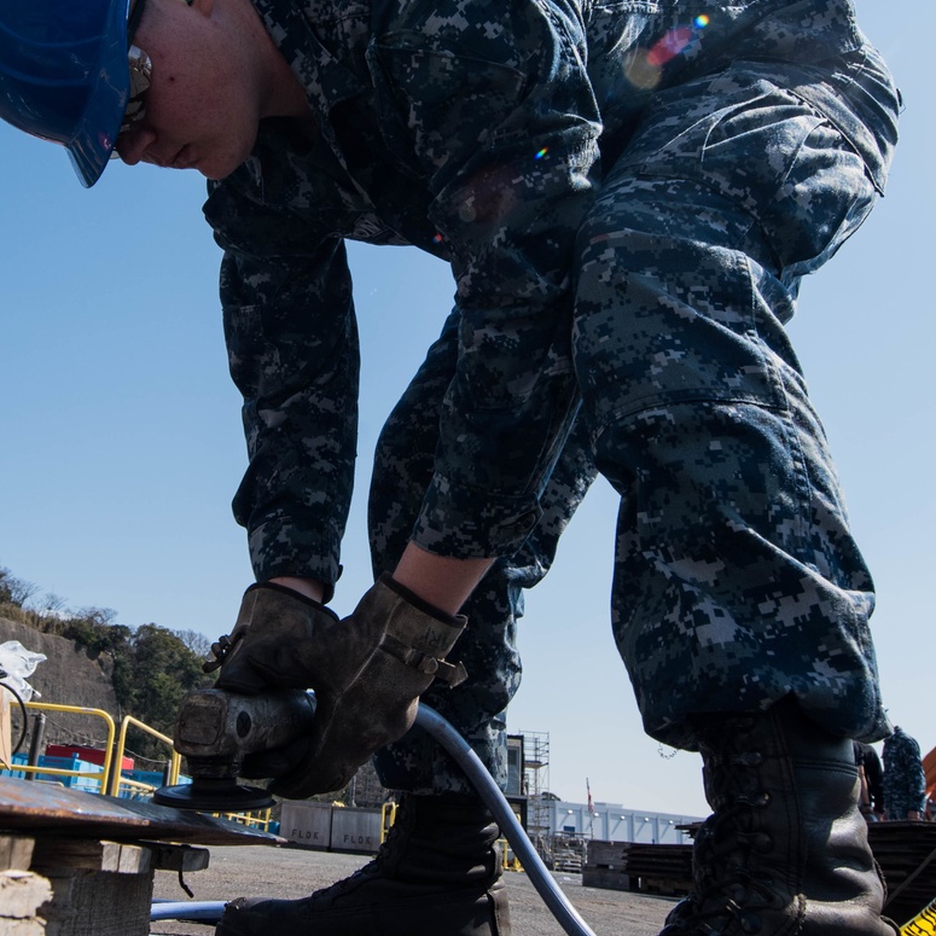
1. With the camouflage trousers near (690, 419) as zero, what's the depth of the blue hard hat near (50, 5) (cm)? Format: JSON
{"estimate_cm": 30.8}
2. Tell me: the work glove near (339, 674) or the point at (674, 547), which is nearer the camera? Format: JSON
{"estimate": "point at (674, 547)"}
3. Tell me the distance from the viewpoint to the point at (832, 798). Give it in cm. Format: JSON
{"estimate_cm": 78.0}
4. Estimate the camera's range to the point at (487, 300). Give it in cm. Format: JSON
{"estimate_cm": 97.3}
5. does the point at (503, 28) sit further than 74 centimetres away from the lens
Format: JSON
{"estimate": true}
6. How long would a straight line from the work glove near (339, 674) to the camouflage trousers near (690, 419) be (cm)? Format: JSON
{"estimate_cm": 35.5}
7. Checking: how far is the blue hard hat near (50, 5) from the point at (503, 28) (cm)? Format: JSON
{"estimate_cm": 41.7}
